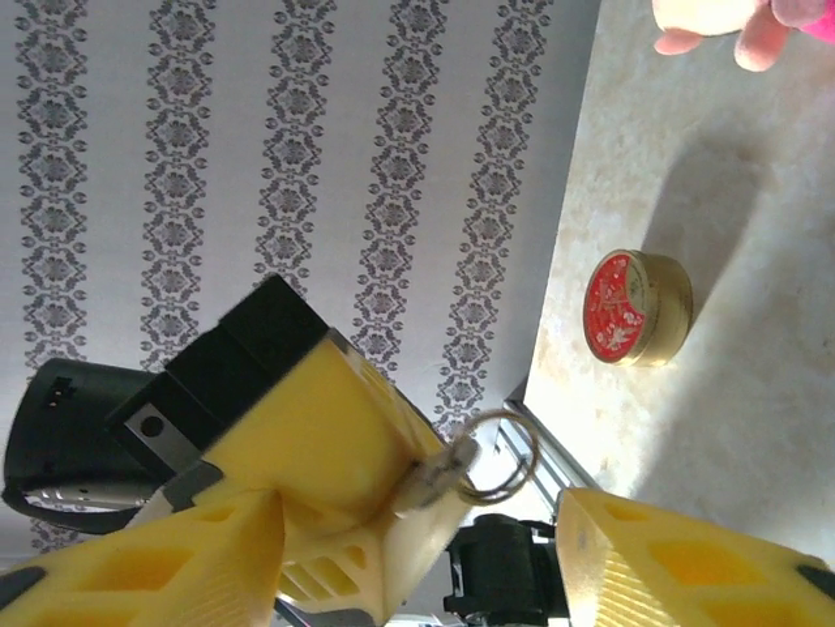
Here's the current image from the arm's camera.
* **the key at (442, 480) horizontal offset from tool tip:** 0.4 cm right
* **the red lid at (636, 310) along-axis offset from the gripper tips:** 29.8 cm
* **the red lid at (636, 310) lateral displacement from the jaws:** 17.3 cm right
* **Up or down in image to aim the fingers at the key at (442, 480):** up
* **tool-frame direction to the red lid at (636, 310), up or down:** down
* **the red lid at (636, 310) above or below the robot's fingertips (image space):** above
